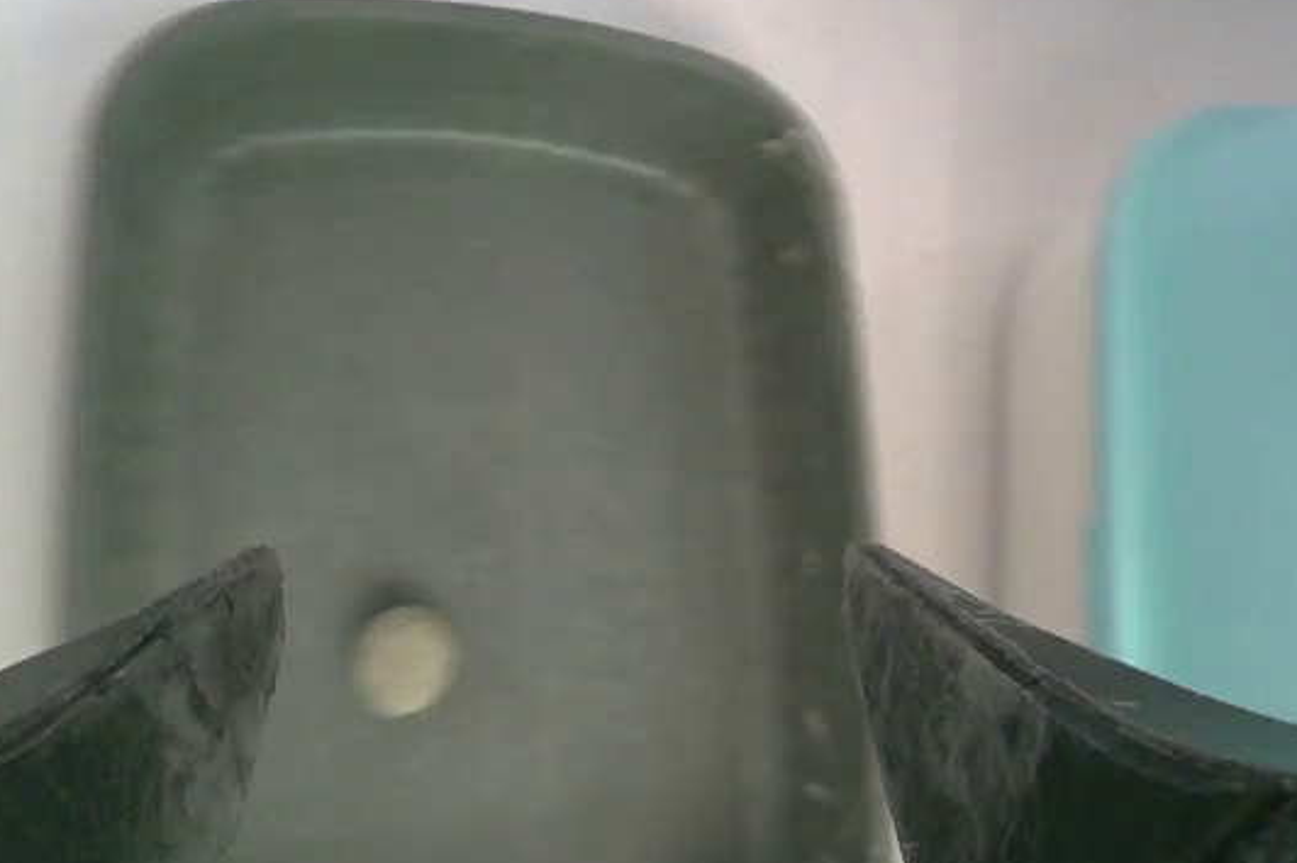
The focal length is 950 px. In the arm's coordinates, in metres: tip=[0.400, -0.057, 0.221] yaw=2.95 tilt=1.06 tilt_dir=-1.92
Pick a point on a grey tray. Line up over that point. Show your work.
Grey tray: at (466, 310)
Where the gripper would land: (413, 594)
Gap right in the picture ≈ 0.018 m
Gap up in the picture ≈ 0.106 m
Picture right, in the arm's axes = (cos(yaw), sin(yaw)) = (cos(2.95), sin(2.95)) = (-0.982, 0.190)
Picture up, in the arm's axes = (-sin(yaw), cos(yaw)) = (-0.190, -0.982)
Move = gap right × picture right + gap up × picture up = 0.018 × (-0.982, 0.190) + 0.106 × (-0.190, -0.982) = (-0.038, -0.101) m
Goal = tip + move = (0.400, -0.057) + (-0.038, -0.101) = (0.362, -0.158) m
Distance to move = √((-0.038)² + (-0.101)²) = 0.108 m
Lined up to begin with (within 0.02 m)? 0.108 ≥ 0.02, so no
